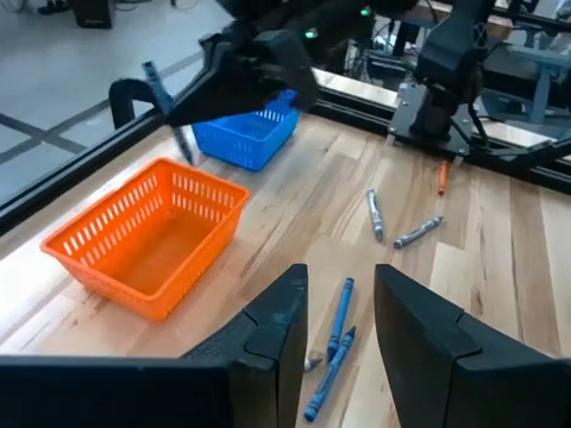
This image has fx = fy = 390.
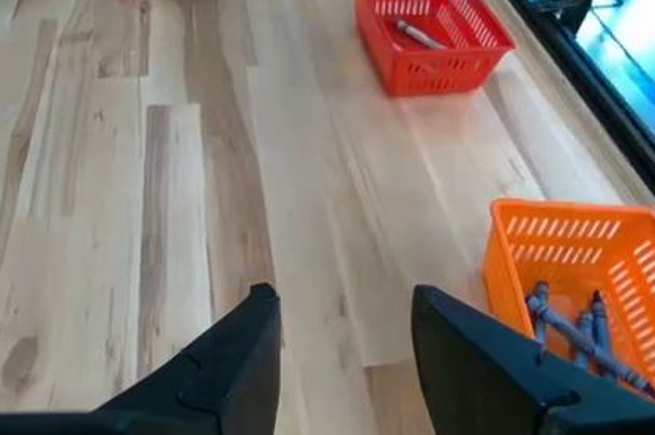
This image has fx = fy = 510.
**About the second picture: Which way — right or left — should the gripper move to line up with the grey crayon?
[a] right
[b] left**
[a]

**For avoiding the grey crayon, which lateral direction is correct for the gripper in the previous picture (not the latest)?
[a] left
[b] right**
[a]

